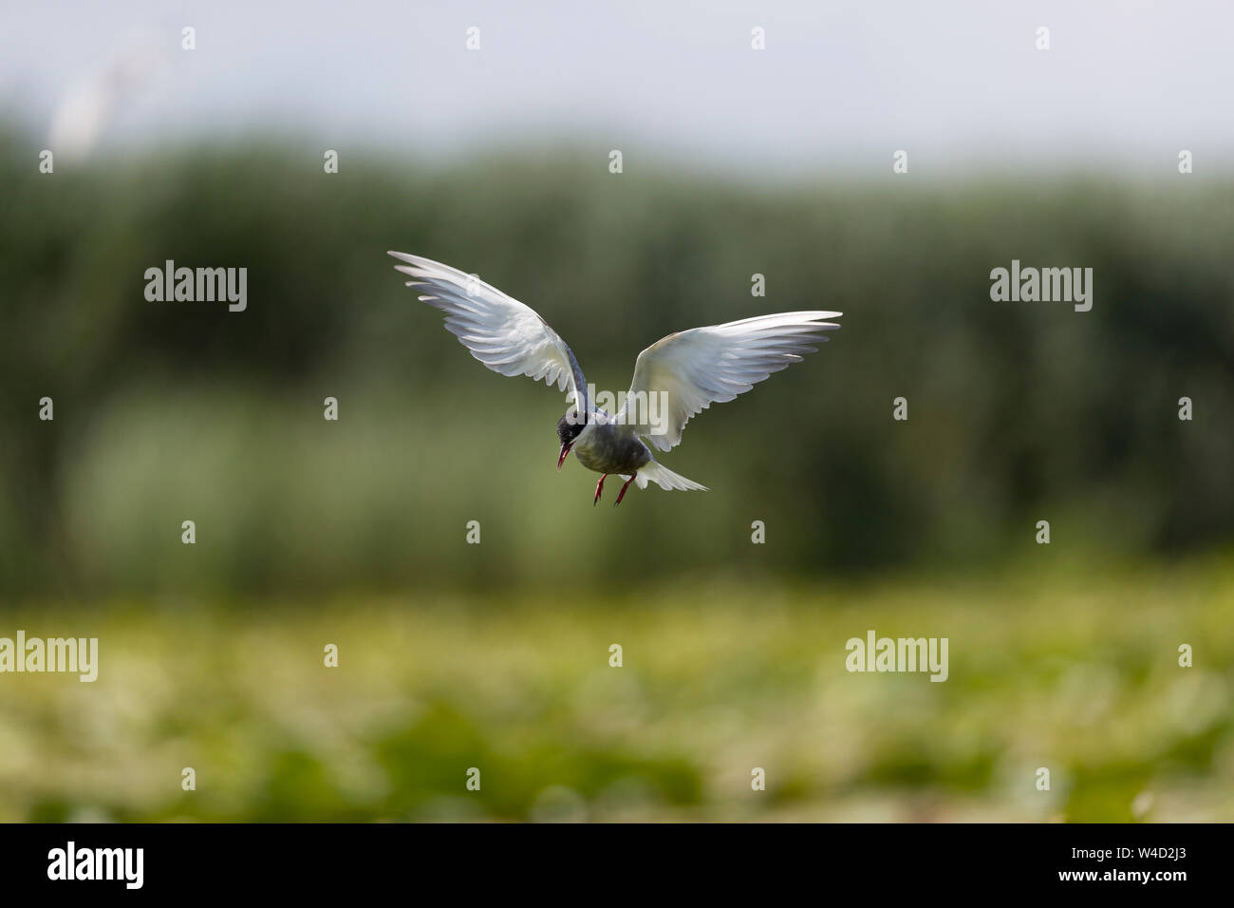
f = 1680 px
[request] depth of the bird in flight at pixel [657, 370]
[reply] 231.2 centimeters.
